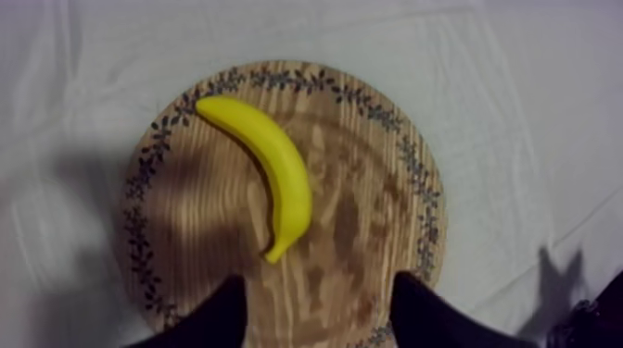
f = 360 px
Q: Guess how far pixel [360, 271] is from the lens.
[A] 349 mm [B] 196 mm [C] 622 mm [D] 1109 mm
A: A
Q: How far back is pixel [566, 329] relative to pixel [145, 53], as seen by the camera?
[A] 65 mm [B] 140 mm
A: A
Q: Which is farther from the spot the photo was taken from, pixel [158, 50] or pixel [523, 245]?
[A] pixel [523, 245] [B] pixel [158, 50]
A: A
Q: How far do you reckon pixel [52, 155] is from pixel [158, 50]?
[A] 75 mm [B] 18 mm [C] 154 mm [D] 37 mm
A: C
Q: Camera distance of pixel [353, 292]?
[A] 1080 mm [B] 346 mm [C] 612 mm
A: B
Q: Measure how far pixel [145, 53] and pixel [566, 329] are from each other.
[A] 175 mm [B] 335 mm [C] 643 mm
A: C
